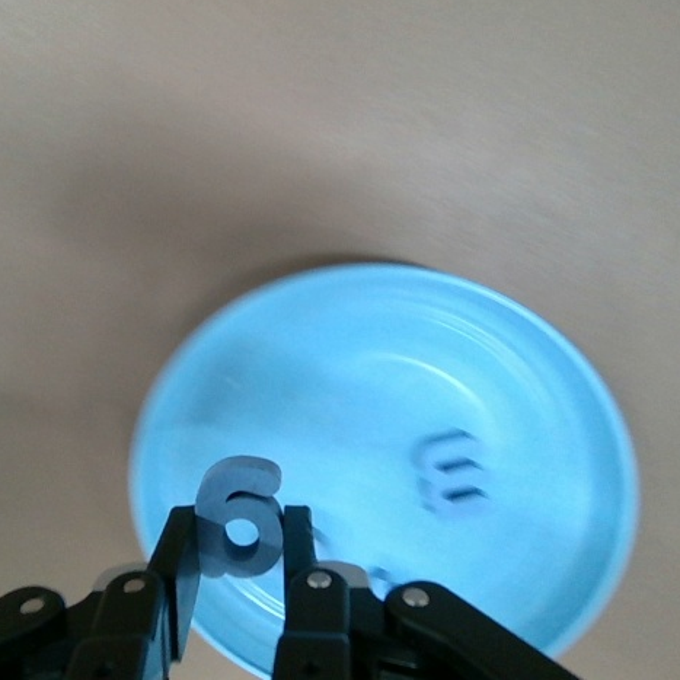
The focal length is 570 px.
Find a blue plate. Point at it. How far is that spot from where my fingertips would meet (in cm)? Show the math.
Where the fingertips would meet: pixel (240, 538), depth ≈ 16.4 cm
Blue plate: pixel (450, 440), depth ≈ 23.6 cm
Forward = object depth - fingertip depth = 23.6 - 16.4 = 7.2 cm
Right of the fingertips ≈ 8.4 cm
Down from the fingertips ≈ -1.5 cm
Distance = √(forward² + right² + down²) = √(7.2² + 8.4² + (-1.5)²) = 11.2 cm
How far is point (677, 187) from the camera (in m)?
0.206
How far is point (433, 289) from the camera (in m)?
0.211
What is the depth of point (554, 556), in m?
0.236
